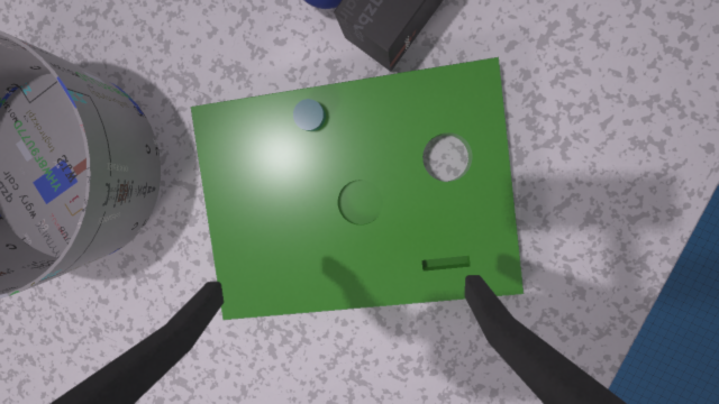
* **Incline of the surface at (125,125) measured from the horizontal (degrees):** 84
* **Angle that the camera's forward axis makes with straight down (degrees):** 8
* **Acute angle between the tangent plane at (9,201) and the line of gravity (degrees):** 90
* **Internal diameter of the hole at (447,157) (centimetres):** 3
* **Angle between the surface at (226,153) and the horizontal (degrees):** 0
